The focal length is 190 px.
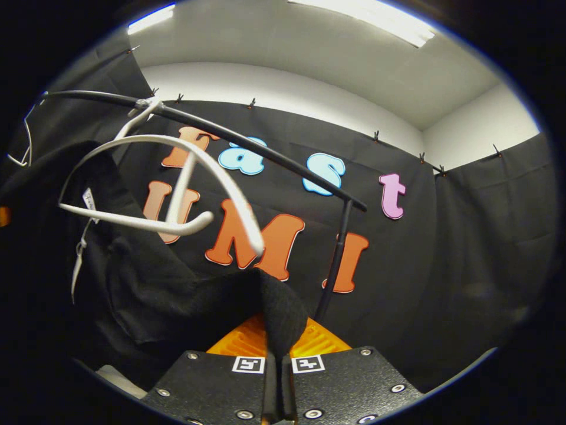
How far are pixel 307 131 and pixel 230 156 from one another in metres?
0.424

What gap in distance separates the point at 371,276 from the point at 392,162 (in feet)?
2.244

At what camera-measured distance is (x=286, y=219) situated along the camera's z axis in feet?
2.380

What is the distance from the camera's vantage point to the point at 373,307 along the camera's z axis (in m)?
0.632

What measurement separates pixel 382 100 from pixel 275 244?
235.2cm

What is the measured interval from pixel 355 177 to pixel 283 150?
1.209 feet

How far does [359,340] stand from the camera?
0.579 metres

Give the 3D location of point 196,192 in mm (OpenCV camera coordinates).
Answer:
(-384, -102, 767)

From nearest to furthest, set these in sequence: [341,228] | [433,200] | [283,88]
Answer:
[341,228], [433,200], [283,88]

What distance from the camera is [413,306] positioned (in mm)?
654

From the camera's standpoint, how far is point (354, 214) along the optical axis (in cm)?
75.8

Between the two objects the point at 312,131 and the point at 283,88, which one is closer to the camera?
the point at 312,131

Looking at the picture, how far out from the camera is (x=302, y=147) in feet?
2.837

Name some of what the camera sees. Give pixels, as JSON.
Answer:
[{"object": "white hanger", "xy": [178, 177]}]

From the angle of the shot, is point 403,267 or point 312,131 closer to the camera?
point 403,267

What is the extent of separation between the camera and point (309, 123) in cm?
92.8

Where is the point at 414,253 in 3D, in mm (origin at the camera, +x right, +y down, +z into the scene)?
(628, 214, 718)

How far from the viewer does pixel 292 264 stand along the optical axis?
671 millimetres
